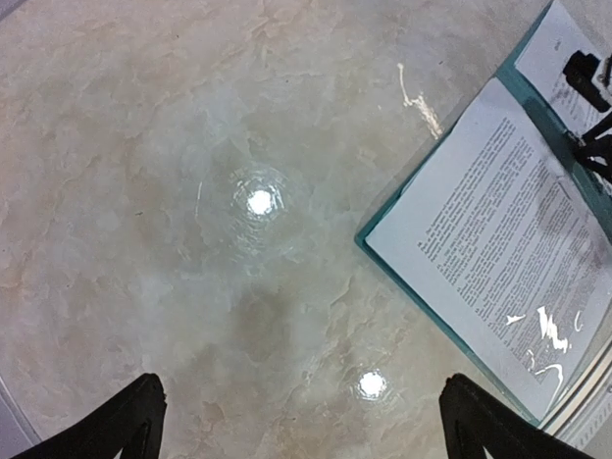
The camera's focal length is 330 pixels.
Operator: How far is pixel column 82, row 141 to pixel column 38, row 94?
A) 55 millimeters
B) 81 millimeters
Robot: B
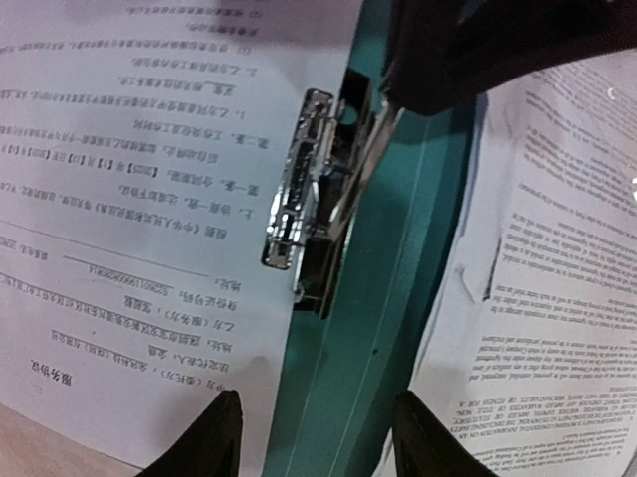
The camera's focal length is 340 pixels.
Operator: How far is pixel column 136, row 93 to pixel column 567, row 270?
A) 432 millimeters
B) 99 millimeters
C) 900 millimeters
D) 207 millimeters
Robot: D
